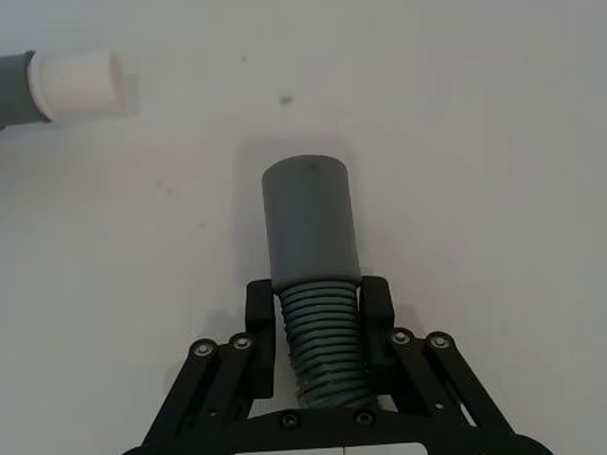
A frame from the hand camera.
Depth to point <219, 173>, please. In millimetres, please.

I'd say 183 millimetres.

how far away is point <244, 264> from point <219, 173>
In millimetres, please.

They're about 35 millimetres apart.

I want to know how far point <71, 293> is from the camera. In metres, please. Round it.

It's 0.17 metres away.

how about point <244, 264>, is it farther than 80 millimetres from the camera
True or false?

True.

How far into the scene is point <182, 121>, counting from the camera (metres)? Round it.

The camera is 0.19 metres from point <182, 121>.

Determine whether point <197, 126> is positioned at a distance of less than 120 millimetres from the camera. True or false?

False.

